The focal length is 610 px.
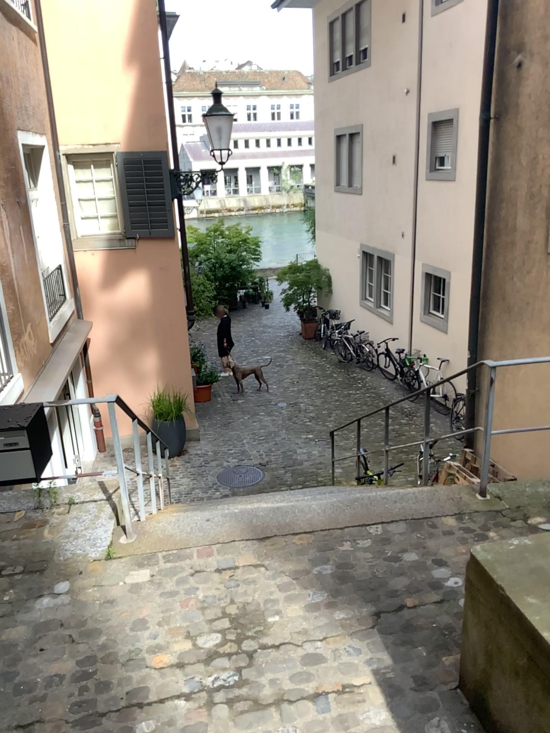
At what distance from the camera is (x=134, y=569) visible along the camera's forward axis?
3285 millimetres

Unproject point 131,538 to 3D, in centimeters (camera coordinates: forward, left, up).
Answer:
(358, 84, -106)

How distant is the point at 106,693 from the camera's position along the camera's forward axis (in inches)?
98.7

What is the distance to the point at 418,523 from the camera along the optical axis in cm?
360

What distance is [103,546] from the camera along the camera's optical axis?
11.5 feet

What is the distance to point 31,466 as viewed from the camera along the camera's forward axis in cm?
308

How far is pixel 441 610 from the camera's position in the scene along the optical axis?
9.43 feet

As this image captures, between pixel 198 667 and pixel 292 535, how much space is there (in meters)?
1.07

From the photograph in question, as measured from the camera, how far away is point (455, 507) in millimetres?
3740

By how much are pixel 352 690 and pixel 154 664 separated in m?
0.86

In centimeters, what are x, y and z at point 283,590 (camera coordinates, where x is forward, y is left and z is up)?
(308, -5, -118)

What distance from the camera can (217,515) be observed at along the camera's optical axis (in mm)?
3793

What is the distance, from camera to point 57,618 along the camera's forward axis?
2.95 m

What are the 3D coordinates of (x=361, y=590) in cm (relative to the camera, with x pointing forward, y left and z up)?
(305, -44, -116)

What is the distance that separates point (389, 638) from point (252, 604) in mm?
681
